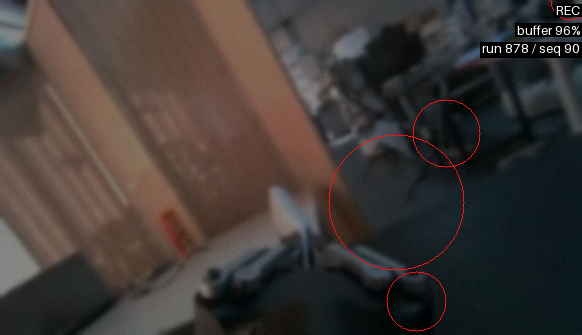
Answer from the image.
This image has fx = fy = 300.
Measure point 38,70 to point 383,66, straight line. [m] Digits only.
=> 2.24
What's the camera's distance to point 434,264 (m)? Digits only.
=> 0.48
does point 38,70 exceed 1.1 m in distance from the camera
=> yes
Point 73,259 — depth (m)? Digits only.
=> 1.13
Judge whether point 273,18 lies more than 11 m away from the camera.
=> no
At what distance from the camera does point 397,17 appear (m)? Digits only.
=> 5.84
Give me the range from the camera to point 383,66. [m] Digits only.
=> 2.40
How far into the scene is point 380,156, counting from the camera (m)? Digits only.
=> 4.02
